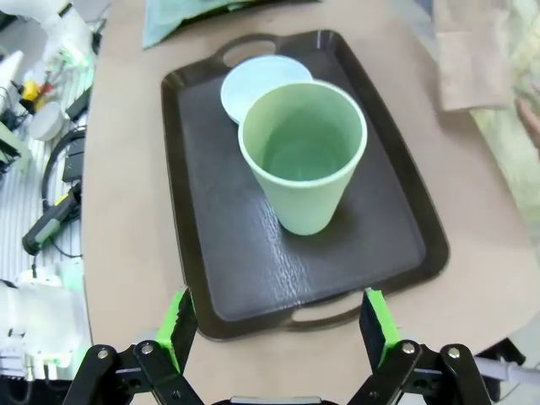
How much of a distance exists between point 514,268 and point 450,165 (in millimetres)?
159

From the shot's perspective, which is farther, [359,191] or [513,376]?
[513,376]

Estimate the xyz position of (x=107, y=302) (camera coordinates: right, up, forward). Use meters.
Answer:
(-0.215, -0.120, 0.344)

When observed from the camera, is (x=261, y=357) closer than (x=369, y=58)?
Yes

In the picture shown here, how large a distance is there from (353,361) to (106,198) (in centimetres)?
38.4

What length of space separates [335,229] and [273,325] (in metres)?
0.125

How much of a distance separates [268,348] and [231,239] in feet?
0.427

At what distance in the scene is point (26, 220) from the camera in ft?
1.891

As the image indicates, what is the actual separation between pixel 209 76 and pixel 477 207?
422 millimetres

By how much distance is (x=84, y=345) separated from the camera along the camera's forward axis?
1.491 ft

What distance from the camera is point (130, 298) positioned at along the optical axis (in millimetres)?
343

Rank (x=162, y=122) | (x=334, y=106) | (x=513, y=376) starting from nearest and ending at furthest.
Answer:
1. (x=334, y=106)
2. (x=162, y=122)
3. (x=513, y=376)

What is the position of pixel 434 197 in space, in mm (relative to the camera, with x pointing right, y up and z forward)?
(194, 14, 337)

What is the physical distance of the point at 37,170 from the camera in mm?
621

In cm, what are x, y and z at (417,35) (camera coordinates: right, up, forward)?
(24.8, 30.0, 42.9)

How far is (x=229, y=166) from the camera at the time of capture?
14.91 inches

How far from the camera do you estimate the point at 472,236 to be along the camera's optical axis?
12.41 inches

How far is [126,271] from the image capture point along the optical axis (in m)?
0.355

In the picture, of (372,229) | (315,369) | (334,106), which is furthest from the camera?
(372,229)

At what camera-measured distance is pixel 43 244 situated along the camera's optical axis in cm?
54.8

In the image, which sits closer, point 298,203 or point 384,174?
point 298,203

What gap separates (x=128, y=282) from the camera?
35.0 centimetres

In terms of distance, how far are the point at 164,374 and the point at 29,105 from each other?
3.137ft
